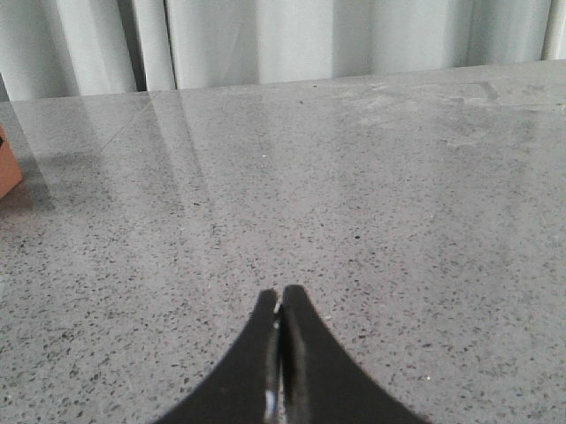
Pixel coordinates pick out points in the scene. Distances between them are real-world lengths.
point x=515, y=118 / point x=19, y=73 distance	65.7 cm
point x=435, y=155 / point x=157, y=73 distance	43.7 cm
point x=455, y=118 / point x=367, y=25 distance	25.1 cm
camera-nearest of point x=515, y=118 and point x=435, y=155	Point x=435, y=155
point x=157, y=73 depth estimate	64.2 cm
